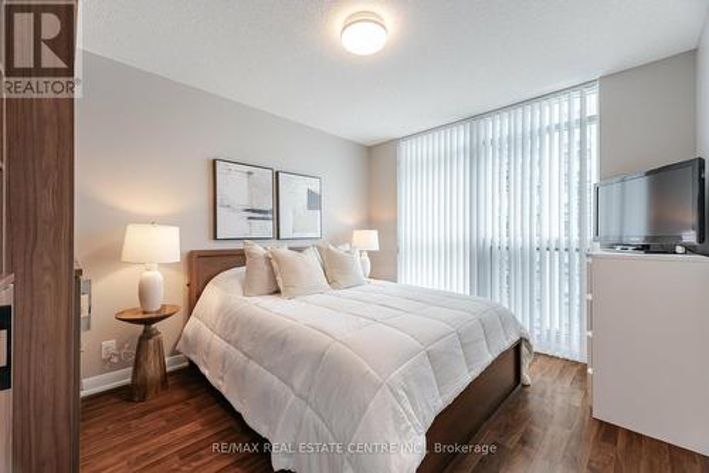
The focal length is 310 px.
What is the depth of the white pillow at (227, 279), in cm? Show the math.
Edge pixels: (208, 283), (243, 283)
Real size ≈ 29.7 cm
Apparent size = 243 - 208 = 35 px
Depth = focal length · real size / apparent size = 310 · 29.7 / 35 = 263.1 cm
